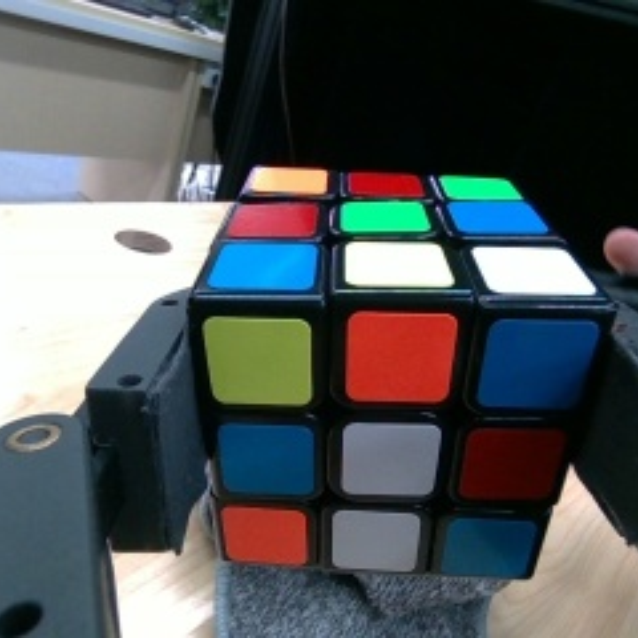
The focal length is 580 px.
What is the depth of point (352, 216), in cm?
10.3
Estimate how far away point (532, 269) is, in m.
0.087
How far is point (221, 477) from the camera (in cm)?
9.6
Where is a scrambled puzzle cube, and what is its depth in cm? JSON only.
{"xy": [400, 386], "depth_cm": 8.6}
